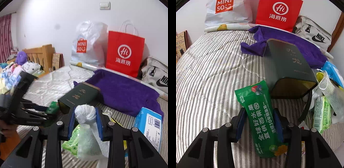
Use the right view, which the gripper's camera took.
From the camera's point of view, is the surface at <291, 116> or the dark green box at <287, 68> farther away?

The surface at <291, 116>.

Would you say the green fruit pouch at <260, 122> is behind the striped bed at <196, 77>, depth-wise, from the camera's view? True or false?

False.

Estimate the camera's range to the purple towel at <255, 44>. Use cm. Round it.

18 centimeters.

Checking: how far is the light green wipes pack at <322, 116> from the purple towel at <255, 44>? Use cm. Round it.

21 centimeters.

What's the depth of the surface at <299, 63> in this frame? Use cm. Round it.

12 centimeters.

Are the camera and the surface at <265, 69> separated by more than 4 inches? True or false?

True.

